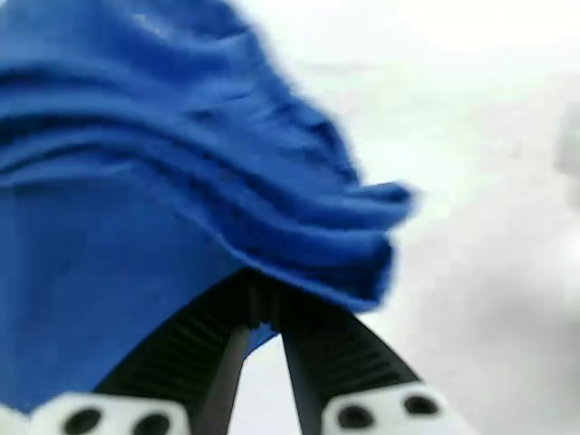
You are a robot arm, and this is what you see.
**Question:** For this image, is the camera closer to point (408, 43) or not, when compared with point (282, 412)?
**Answer:** Yes.

**Question:** What's the range from the camera to point (361, 32) in cm?
**Answer:** 12.4 cm.

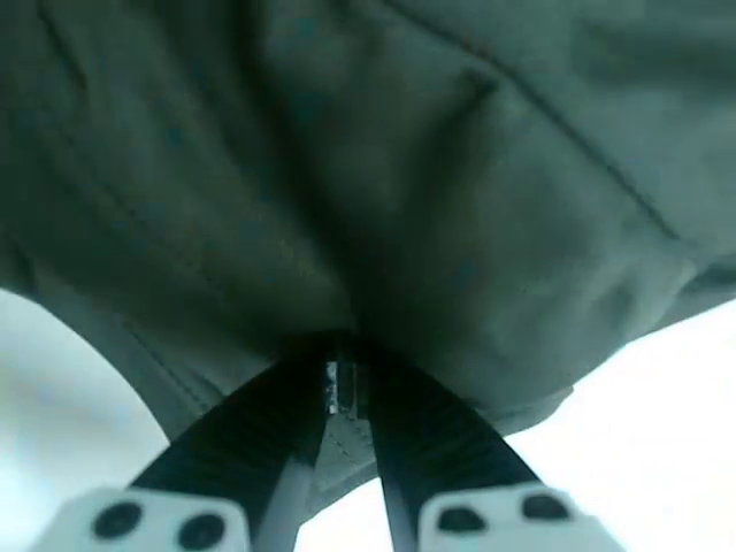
**Question:** For this image, is the camera closer to point (251, 358) or not, when compared with point (107, 497)?
**Answer:** No.

**Question:** What's the range from the camera to point (353, 521) in cm?
**Answer:** 15.1 cm.

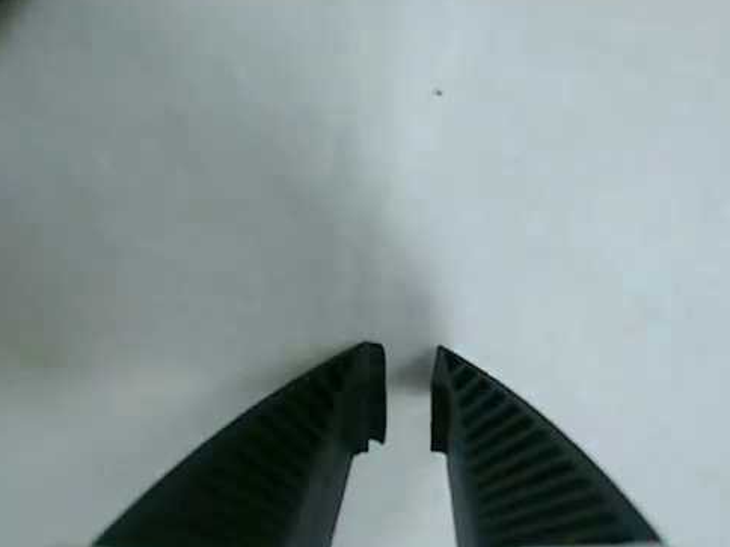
**Question:** What's the range from the camera to point (537, 48) in cm?
**Answer:** 10.1 cm.

